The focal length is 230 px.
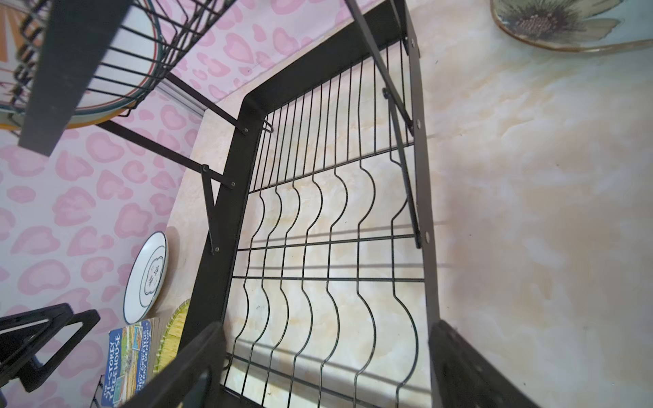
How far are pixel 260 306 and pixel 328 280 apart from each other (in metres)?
0.121

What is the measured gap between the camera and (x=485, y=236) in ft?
0.622

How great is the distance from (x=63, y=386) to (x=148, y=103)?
680 millimetres

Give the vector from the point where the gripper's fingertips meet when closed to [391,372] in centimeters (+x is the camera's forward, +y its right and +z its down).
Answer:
(10.5, 6.0, 8.7)

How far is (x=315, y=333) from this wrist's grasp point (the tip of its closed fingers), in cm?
17.7

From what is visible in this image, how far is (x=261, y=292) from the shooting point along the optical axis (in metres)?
0.324

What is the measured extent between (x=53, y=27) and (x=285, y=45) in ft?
1.649

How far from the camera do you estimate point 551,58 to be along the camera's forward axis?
20.4cm

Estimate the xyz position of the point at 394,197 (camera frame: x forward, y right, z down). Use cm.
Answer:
(24.7, 7.5, -0.7)

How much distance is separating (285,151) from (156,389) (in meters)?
0.355

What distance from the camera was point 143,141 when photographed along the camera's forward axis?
263 millimetres

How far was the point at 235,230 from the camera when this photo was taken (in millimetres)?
349

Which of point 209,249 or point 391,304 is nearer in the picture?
point 391,304

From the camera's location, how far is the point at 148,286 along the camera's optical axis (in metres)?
0.549

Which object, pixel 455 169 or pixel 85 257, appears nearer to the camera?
pixel 455 169

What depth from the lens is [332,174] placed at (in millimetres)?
306

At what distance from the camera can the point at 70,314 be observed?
8.73 inches

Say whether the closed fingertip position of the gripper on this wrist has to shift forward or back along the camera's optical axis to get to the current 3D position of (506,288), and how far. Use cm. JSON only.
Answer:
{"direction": "forward", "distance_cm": 7.7}

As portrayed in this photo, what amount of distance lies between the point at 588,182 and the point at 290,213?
0.297 m

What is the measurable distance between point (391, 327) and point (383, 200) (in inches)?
4.67

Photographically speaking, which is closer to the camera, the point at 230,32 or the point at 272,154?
the point at 272,154

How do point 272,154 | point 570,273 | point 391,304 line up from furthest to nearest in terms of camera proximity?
1. point 272,154
2. point 391,304
3. point 570,273

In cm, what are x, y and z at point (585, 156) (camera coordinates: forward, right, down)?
(17.1, 19.5, -3.4)

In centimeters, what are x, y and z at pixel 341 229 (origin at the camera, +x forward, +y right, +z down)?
(27.1, 2.0, 2.7)

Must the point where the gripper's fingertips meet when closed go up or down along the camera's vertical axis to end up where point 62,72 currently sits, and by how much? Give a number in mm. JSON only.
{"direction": "up", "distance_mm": 112}

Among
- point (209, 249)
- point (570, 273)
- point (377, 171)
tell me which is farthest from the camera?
point (209, 249)

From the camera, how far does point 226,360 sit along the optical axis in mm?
323
